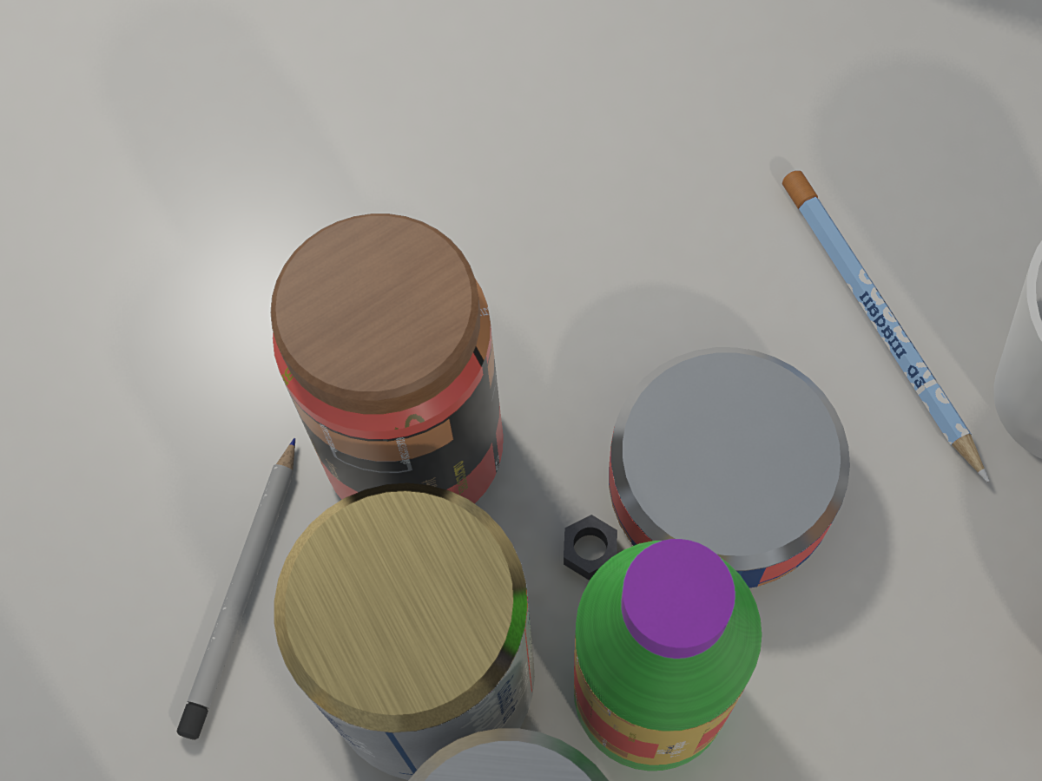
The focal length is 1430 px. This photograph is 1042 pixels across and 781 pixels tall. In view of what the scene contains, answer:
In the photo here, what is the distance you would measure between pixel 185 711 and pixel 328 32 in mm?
298

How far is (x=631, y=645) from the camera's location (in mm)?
397

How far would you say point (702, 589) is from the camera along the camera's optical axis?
383 millimetres

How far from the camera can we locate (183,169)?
0.600 m

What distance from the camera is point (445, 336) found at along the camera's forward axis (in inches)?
16.82

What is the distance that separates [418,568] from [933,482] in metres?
0.222

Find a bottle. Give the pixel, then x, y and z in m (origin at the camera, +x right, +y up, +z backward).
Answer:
(662,653), at (0.038, -0.071, -0.386)

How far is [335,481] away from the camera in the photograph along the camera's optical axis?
0.510 m

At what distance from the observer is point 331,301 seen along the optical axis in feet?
1.420

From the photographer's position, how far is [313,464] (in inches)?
21.52

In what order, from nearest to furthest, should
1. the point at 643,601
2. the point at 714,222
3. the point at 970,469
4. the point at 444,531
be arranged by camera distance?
the point at 643,601
the point at 444,531
the point at 970,469
the point at 714,222

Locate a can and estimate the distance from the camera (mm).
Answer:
[730, 460], 505 mm

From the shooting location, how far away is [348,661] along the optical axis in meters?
0.405

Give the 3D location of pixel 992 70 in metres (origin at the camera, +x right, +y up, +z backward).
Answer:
(0.200, 0.136, -0.607)

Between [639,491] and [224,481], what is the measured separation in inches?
6.32

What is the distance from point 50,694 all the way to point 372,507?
173mm

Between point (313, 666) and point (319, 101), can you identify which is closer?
point (313, 666)

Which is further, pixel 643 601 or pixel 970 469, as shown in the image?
pixel 970 469

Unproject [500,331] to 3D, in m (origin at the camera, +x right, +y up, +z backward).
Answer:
(-0.008, 0.024, -0.566)
